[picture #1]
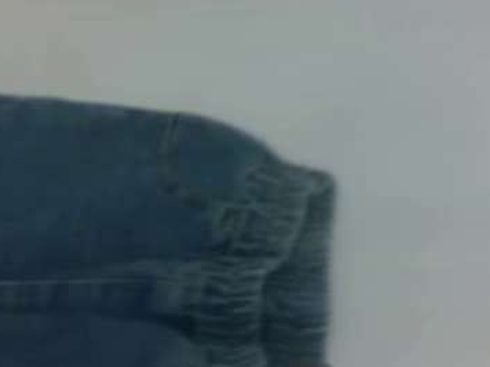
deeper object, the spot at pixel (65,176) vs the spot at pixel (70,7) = the spot at pixel (70,7)
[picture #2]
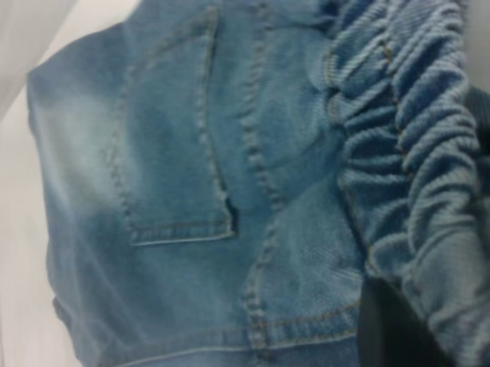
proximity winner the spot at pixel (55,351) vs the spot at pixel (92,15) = the spot at pixel (92,15)
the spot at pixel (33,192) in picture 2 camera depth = 61.7 cm
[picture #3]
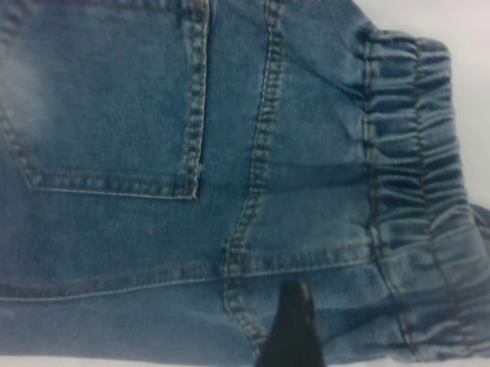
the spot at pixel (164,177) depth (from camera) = 27.6 cm
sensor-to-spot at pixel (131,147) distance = 28.1 cm
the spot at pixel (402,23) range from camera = 29.8 cm
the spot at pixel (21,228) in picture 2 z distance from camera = 67.2 cm
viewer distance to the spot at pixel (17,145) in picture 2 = 69.7 cm
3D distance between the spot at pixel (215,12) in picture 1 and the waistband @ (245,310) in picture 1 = 30.6 cm
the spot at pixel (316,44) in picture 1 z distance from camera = 66.4 cm
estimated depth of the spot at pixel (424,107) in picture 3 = 27.6 cm
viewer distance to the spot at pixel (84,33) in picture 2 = 46.6 cm
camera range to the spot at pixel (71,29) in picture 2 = 49.5 cm
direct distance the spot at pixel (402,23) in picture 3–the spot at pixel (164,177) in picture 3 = 17.9 cm
